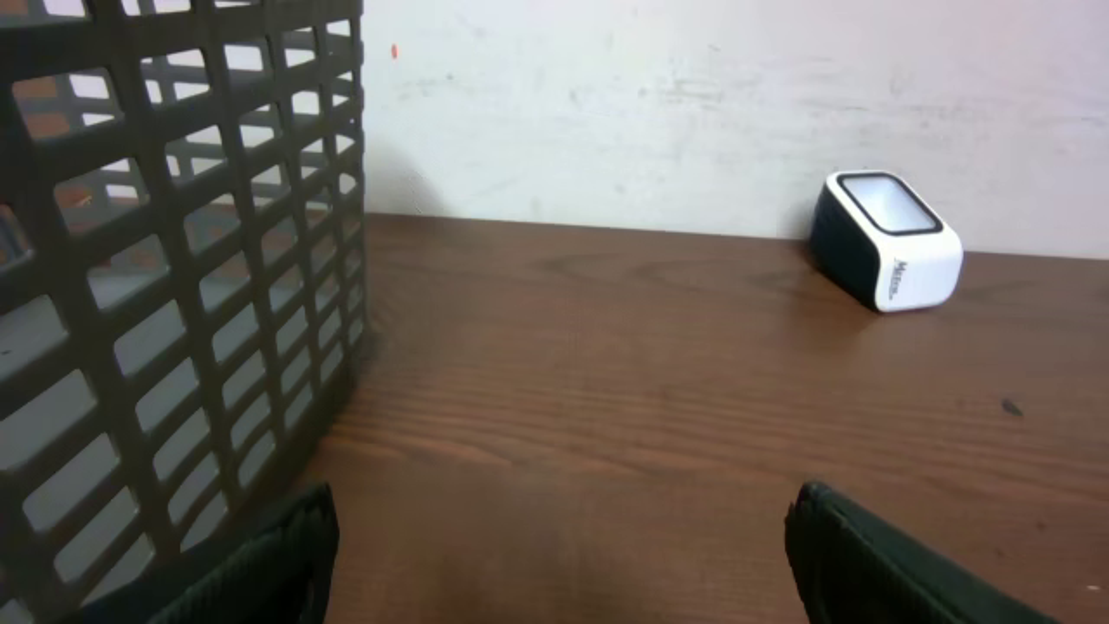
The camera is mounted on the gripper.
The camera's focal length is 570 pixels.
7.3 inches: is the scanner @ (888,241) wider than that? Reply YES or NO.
NO.

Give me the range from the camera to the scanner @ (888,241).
Approx. 0.459 meters.

